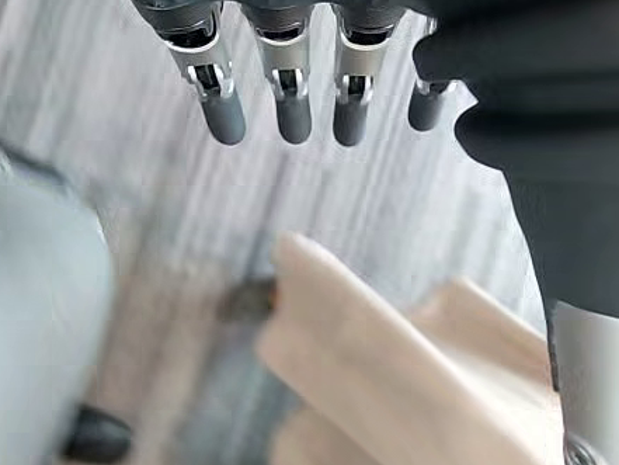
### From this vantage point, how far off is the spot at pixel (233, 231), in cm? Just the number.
63.0

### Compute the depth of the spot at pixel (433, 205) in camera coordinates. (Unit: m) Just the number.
0.721

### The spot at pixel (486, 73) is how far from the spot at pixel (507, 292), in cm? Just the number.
80.3

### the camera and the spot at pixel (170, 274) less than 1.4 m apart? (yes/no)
yes

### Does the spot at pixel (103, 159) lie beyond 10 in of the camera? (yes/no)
yes

